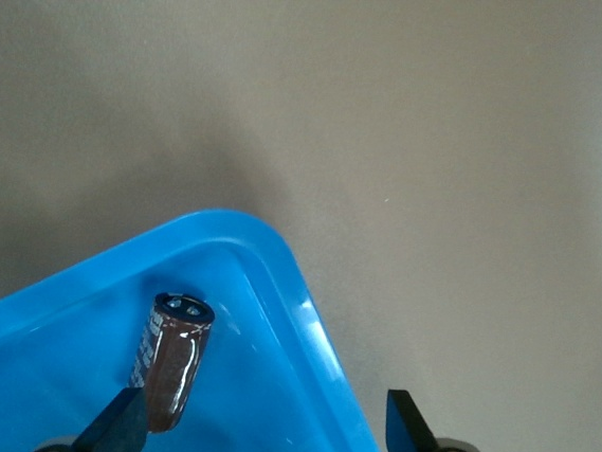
the dark brown capacitor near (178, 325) relative to the jaws, all three axes please
[inches] Format: JSON Positive means right and up and forward. -> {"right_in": -1.5, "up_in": 1.3, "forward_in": 0.7}
